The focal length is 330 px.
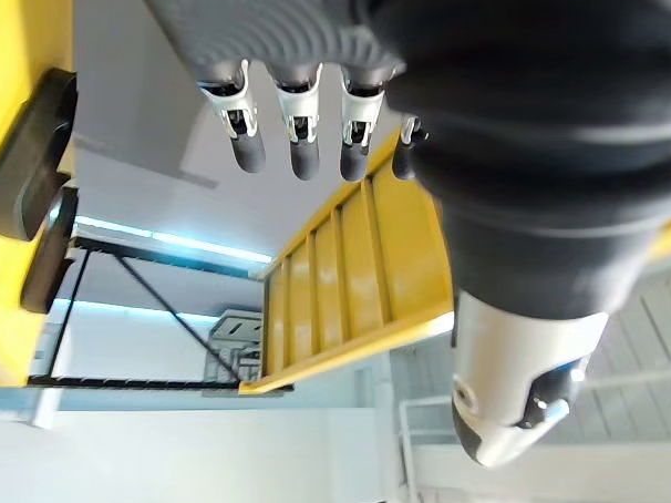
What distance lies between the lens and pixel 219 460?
206.8 cm

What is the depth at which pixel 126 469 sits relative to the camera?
1800 millimetres

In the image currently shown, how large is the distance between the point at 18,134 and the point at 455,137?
0.54 meters

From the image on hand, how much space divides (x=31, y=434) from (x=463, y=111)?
241.2cm

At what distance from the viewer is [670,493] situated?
6.059ft

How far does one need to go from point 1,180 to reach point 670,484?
3.19 m

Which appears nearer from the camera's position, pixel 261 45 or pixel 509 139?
pixel 509 139

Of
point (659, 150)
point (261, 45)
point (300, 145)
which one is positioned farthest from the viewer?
point (300, 145)

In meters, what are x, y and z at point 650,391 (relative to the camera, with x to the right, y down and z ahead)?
(2.121, 0.942, 2.144)

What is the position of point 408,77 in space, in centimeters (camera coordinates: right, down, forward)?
(1.2, -2.9, 5.6)

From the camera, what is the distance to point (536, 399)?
0.12 m

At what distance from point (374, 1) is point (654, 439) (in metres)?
3.14

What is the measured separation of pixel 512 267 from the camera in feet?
0.21

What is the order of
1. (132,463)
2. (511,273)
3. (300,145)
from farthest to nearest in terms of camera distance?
(132,463) → (300,145) → (511,273)

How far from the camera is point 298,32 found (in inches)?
3.72

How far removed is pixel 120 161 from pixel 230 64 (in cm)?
114.7

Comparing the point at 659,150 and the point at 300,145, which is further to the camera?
the point at 300,145

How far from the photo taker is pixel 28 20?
39.0 centimetres

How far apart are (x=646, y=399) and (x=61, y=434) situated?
3.54 m

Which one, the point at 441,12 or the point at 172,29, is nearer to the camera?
the point at 441,12

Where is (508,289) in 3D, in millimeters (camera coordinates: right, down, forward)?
(37, 8, 70)

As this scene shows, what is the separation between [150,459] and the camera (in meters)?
1.88

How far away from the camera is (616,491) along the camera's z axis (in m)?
2.08
